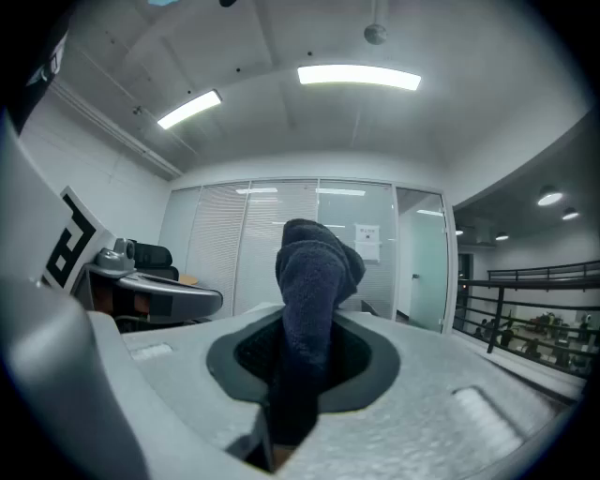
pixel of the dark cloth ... (314, 272)
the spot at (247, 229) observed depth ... 2.06 m
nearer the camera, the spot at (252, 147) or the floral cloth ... not in this picture
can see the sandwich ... false
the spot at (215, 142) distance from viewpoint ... 2.60 m
